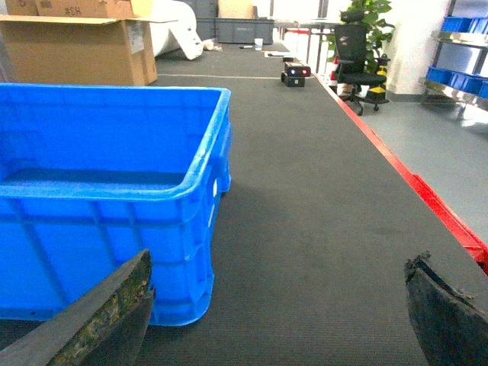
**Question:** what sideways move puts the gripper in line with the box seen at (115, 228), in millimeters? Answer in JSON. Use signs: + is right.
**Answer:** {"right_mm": -120}

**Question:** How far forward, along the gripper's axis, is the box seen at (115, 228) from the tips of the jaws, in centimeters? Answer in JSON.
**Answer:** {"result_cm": 12.1}

